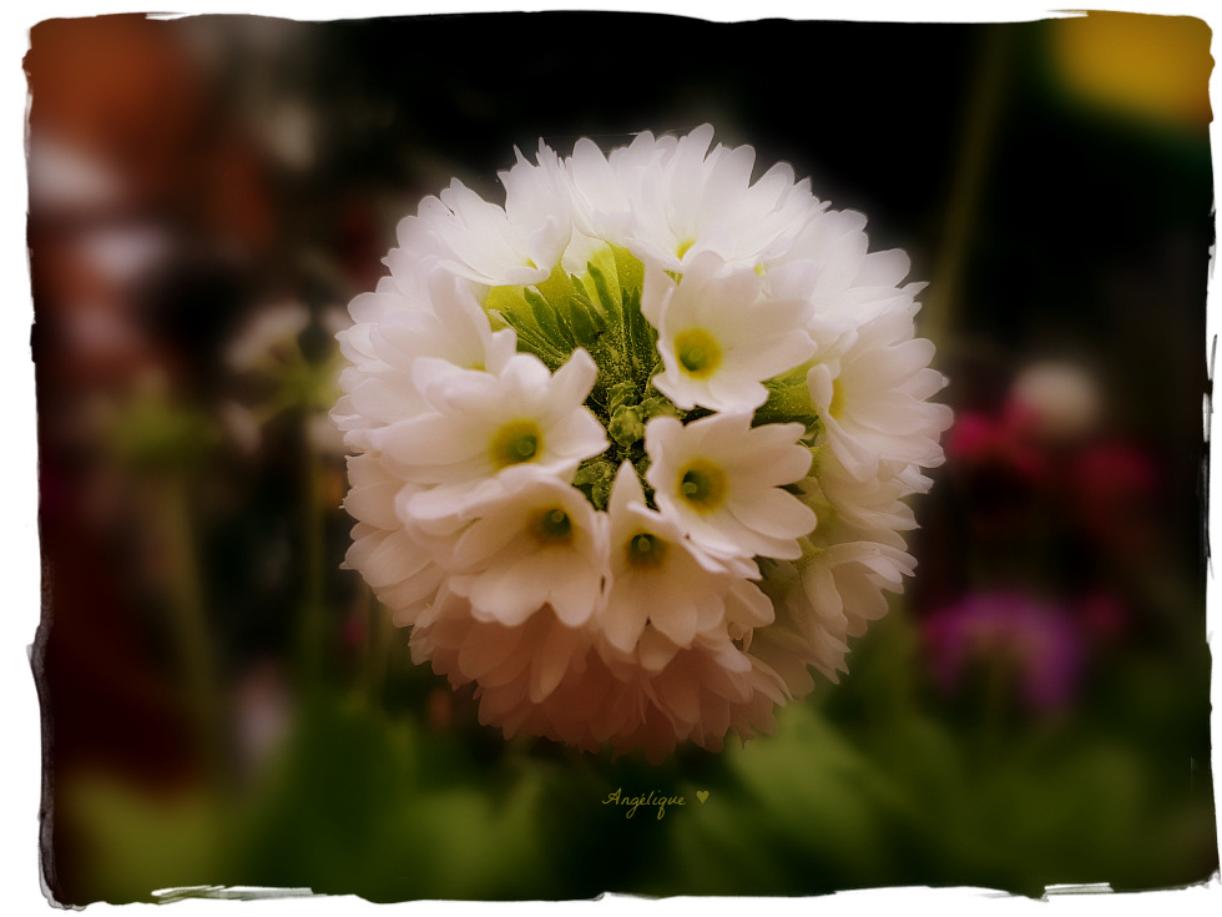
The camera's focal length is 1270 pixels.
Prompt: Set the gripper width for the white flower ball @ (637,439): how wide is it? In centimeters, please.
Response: 7.2

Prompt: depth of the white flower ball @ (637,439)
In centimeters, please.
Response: 14.7

